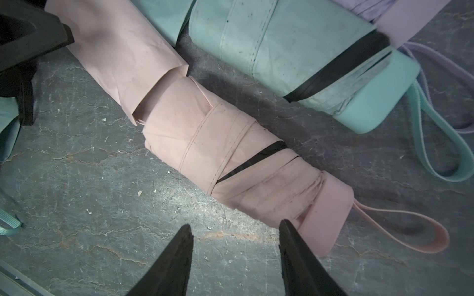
How far ahead of your fingertips is the bare pink umbrella at x=209, y=141, counting only the way the gripper faces? No need to be exact. Answer in a sentence.
Moving straight along its axis, the tool tip reaches the level of the bare pink umbrella at x=209, y=141 after 46 mm.
Which way is the bare pink umbrella at x=209, y=141 from the gripper, left or right? Answer in a sentence.
The side of the gripper that the bare pink umbrella at x=209, y=141 is on is the left.
To aim at the bare pink umbrella at x=209, y=141, must I shift up or down in what my camera sees? Answer in a sentence.
As shown by the wrist cam, the gripper reaches the bare pink umbrella at x=209, y=141 in aim by moving up.
